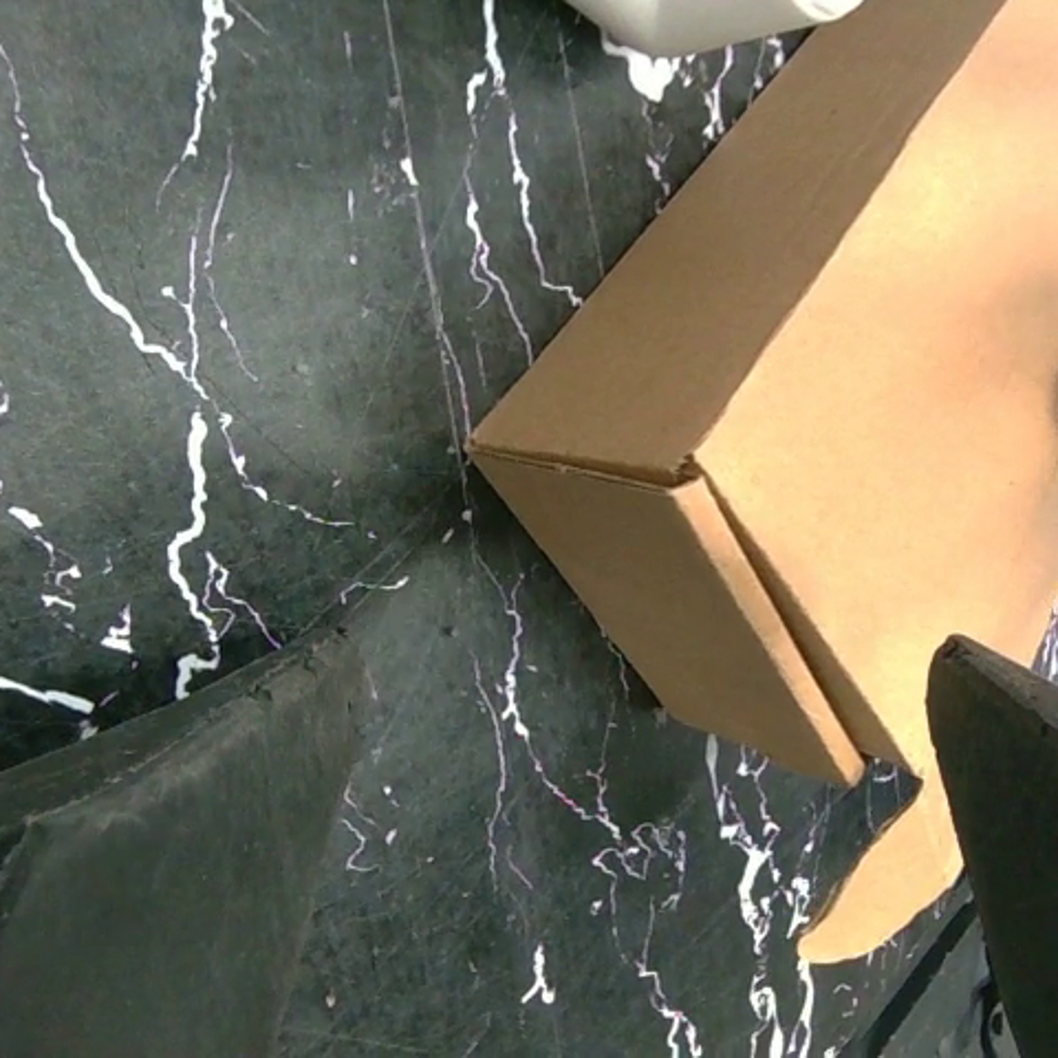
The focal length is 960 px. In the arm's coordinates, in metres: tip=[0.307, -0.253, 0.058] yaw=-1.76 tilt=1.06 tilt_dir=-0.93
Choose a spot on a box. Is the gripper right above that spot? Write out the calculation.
Box: at (787, 468)
Going straight down, the gripper lands at: (464, 606)
Gap right in the picture ≈ 0.021 m
Gap up in the picture ≈ 0.027 m
Picture right, in the arm's axes = (cos(yaw), sin(yaw)) = (cos(-1.76), sin(-1.76)) = (-0.188, -0.982)
Picture up, in the arm's axes = (-sin(yaw), cos(yaw)) = (0.982, -0.188)
Move = gap right × picture right + gap up × picture up = 0.021 × (-0.188, -0.982) + 0.027 × (0.982, -0.188) = (0.023, -0.026) m
New position = tip + move = (0.307, -0.253) + (0.023, -0.026) = (0.330, -0.279) m
Length of the move = √(0.023² + (-0.026)²) = 0.035 m
Lined up (within 0.02 m)? 0.035 ≥ 0.02, so no
